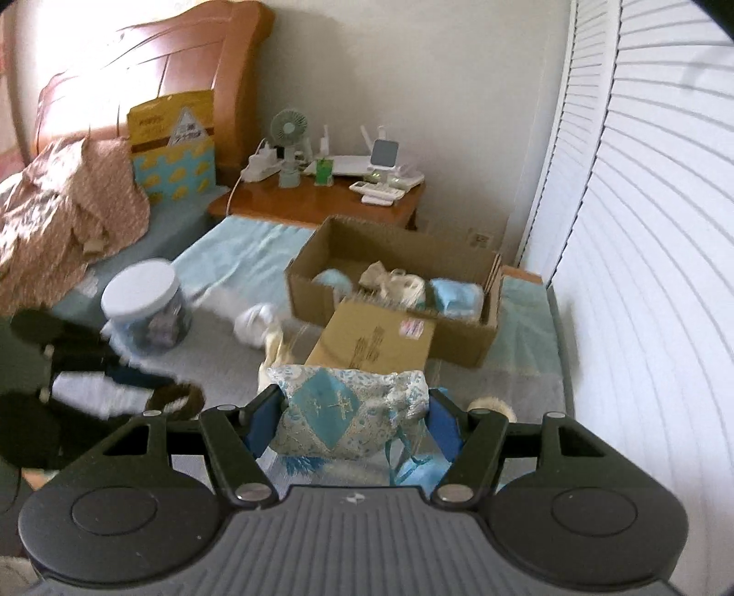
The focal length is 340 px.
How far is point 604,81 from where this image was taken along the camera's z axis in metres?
0.291

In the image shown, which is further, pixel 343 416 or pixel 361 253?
pixel 361 253

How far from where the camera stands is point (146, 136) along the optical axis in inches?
26.62

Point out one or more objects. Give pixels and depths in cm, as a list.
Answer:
- blue patterned pouch (348, 412): 12.5 cm
- wooden nightstand (320, 202): 77.3 cm

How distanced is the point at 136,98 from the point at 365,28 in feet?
2.762

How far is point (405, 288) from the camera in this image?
1.292 feet

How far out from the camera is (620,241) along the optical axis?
28.2 centimetres

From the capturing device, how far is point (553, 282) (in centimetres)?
49.3

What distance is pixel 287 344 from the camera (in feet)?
1.186

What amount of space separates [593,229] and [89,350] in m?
0.540

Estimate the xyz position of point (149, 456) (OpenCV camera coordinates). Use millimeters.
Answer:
(-46, 32, 61)

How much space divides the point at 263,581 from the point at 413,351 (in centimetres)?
25.4

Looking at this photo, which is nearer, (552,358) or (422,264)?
(552,358)

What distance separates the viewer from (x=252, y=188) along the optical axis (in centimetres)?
83.8

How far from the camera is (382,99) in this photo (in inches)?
33.04

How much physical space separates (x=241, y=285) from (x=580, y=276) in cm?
45.4

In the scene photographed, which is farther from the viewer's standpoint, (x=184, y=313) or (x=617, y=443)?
(x=184, y=313)

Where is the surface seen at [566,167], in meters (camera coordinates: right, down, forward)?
(0.450, -0.315, 0.583)
